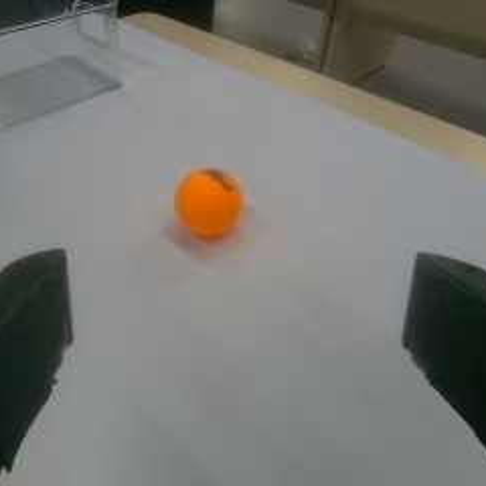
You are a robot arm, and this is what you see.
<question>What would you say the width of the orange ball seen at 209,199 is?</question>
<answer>38 millimetres</answer>
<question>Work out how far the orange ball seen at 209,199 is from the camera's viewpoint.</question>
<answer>246 millimetres</answer>
